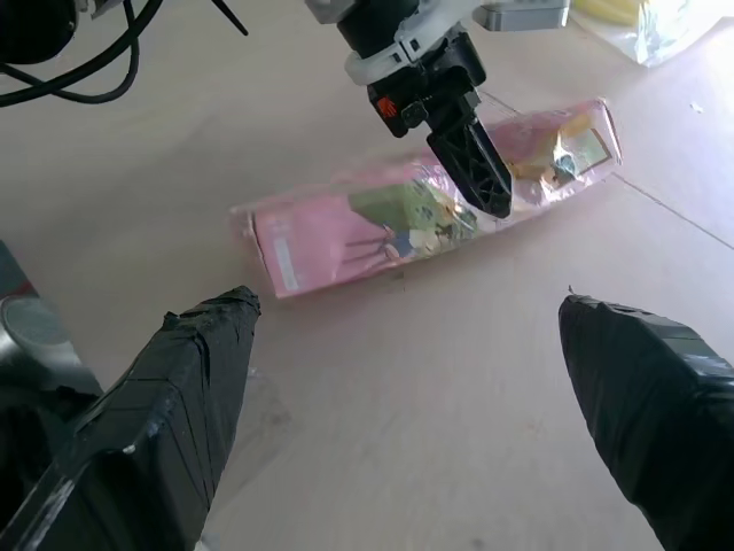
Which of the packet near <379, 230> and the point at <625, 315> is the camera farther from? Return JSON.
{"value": "packet near <379, 230>"}
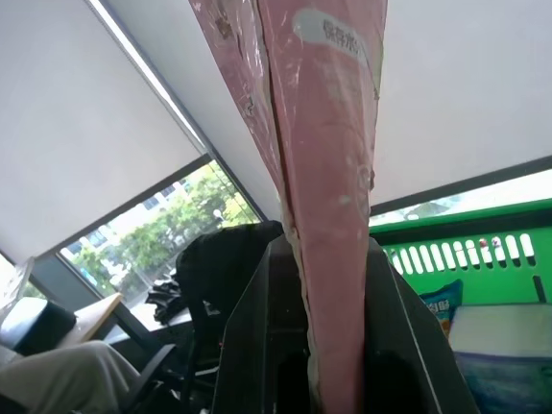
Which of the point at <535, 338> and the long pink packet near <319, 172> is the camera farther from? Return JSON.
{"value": "point at <535, 338>"}
